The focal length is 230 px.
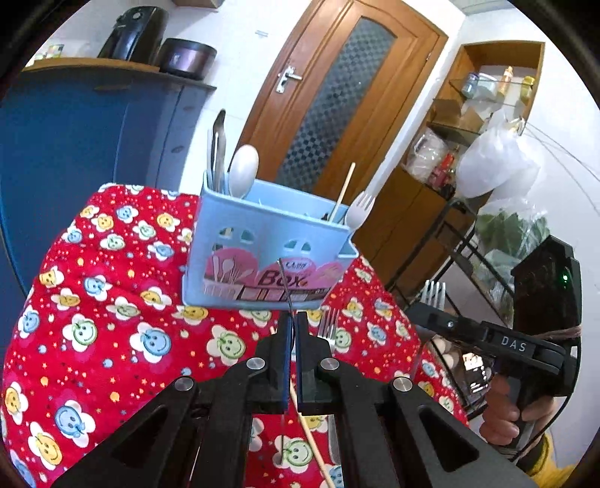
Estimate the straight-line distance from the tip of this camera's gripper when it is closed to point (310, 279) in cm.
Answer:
13.3

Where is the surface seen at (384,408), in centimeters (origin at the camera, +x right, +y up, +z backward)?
(2.9, -4.9, -6.0)

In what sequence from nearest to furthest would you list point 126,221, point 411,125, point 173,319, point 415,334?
point 173,319, point 126,221, point 415,334, point 411,125

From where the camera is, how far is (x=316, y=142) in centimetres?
127.1

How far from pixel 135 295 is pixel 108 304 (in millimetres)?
34

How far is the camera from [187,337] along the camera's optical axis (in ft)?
0.63

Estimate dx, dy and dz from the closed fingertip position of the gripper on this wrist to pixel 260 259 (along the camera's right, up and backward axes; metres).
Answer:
(-0.033, 0.033, -0.085)

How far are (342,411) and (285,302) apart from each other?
0.734ft

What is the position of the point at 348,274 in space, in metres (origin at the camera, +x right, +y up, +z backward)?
(0.104, -0.033, -0.444)

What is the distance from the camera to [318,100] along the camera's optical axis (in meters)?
1.11

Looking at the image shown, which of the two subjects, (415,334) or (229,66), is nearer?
(415,334)

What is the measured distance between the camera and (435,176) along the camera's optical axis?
947 millimetres

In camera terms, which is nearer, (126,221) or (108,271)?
(108,271)

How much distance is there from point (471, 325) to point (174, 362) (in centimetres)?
24.3

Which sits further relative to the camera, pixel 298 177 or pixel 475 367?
pixel 298 177

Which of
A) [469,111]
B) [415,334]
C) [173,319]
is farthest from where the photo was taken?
[469,111]

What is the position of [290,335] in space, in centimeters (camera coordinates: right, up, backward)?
(-0.2, -3.4, -9.7)

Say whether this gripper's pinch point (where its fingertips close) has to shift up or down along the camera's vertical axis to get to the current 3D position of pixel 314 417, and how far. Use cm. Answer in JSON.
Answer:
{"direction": "down", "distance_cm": 12.2}

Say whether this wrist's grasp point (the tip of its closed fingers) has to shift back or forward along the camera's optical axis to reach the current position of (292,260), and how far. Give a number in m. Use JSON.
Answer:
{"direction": "forward", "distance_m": 0.094}

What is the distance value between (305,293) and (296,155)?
48.27 inches

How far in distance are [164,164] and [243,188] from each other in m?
1.03

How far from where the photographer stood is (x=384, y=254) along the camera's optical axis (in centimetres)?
111.8

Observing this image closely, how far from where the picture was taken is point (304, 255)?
0.23 m

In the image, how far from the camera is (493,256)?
359 mm

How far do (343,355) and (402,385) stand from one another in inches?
8.82

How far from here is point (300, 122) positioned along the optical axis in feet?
3.89

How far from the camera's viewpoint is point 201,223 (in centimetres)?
18.3
